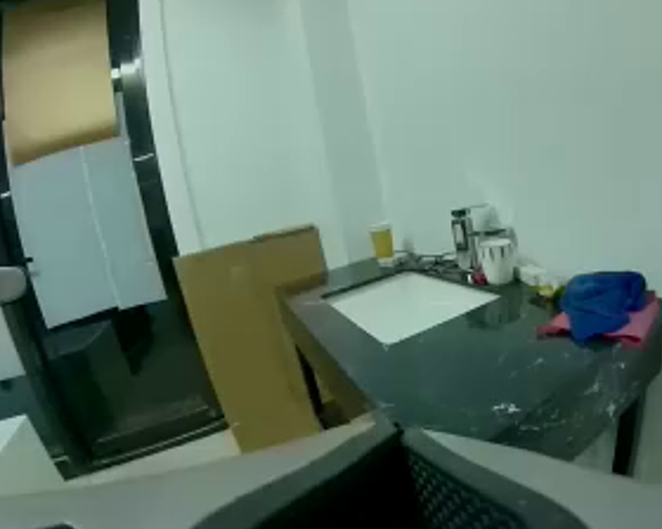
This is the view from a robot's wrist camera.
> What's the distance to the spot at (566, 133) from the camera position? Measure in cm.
58.3
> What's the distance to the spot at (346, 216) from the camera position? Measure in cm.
136.5
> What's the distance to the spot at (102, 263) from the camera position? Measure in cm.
172.6
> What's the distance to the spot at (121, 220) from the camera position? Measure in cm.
172.6
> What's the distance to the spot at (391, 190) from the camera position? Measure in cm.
133.1
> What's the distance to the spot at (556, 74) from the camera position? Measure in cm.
55.9
